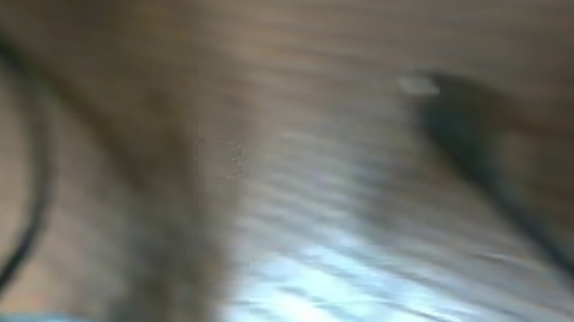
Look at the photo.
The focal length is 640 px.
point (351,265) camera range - 5.7 in
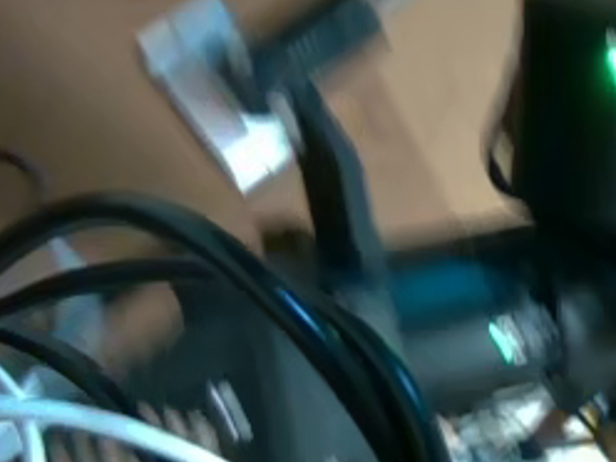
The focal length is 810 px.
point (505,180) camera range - 8.9 in
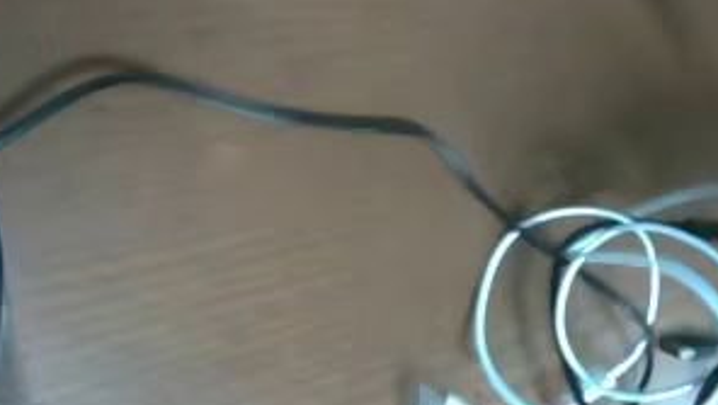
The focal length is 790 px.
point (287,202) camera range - 10.5 in
